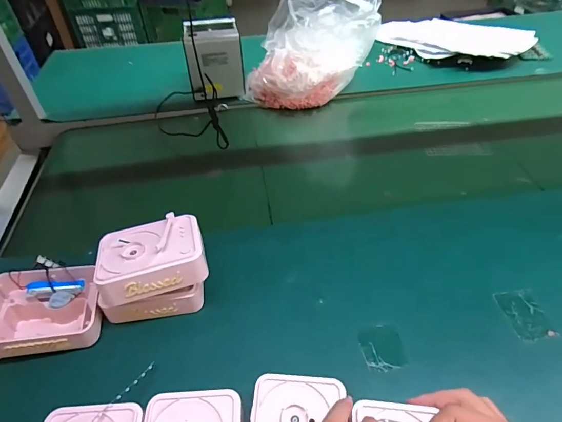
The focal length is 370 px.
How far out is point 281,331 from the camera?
0.511 meters

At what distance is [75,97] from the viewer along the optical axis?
3.065ft

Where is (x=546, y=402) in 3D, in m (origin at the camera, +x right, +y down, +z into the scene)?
(0.302, 0.218, 0.423)

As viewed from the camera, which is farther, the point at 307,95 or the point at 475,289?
the point at 307,95

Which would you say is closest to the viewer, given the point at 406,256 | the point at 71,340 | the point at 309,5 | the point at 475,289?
the point at 71,340

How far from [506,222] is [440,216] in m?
0.111

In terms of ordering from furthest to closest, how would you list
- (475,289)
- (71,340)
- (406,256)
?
(406,256) → (475,289) → (71,340)

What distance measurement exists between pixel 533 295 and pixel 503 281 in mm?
39

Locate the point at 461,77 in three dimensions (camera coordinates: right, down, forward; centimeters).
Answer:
(48.2, -35.6, 99.3)

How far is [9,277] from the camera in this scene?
0.477m

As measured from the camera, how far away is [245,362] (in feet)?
1.672

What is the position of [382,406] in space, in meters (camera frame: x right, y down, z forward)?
(0.106, 0.202, 0.385)

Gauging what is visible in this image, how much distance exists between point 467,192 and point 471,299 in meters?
0.276

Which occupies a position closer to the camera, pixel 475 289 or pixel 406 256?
pixel 475 289

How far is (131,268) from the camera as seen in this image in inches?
17.11

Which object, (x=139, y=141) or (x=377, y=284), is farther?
(x=139, y=141)

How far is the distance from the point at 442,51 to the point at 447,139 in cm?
35.6

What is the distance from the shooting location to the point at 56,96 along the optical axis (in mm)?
907

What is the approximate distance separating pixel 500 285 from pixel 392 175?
294mm

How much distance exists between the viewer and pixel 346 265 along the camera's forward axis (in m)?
0.566

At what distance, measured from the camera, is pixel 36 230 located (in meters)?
0.714

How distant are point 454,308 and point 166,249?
391 mm

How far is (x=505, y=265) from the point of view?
0.566m
